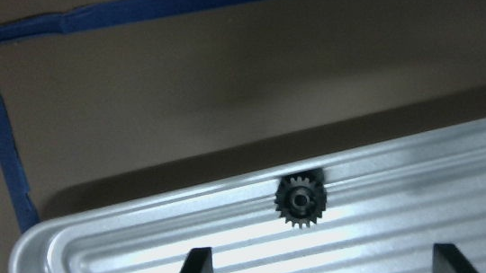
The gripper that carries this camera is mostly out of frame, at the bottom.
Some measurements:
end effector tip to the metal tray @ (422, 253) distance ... 5.4 centimetres
